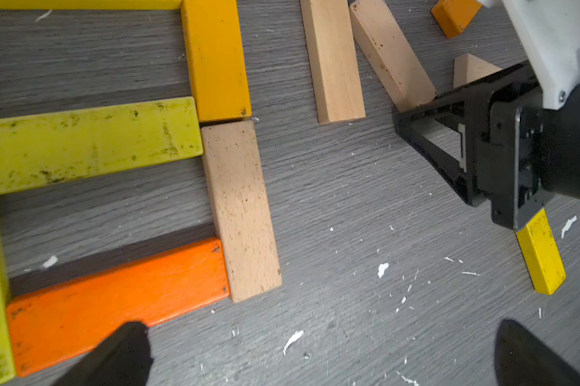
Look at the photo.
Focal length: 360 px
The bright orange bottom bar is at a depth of 16.4 cm.
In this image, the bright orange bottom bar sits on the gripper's left.
